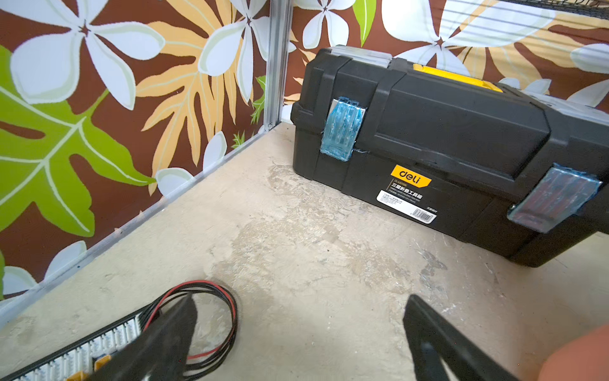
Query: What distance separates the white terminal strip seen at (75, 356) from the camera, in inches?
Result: 5.9 in
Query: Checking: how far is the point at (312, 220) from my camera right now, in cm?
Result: 30.9 cm
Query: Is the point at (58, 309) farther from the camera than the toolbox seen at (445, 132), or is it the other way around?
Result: the toolbox seen at (445, 132)
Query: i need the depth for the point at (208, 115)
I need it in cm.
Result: 38.0 cm
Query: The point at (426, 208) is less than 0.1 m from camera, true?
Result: no
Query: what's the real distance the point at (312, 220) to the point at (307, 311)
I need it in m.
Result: 0.120 m
